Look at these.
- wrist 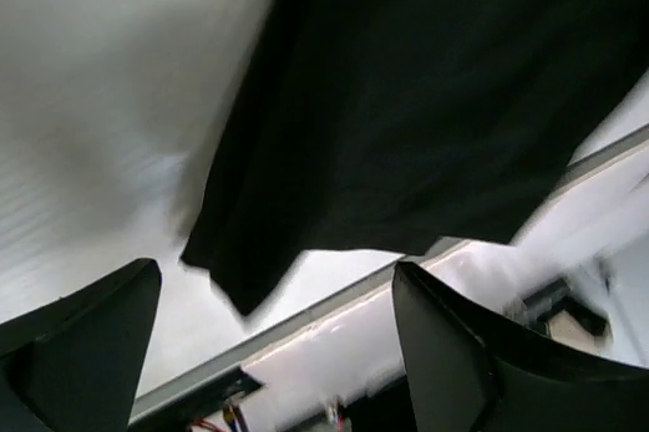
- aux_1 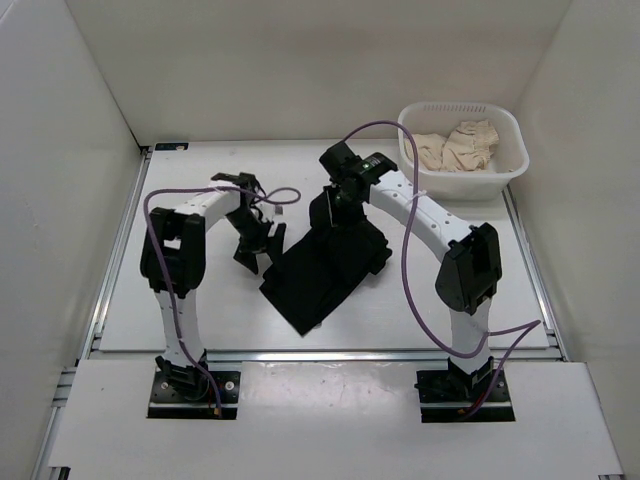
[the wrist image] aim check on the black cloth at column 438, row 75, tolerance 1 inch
No.
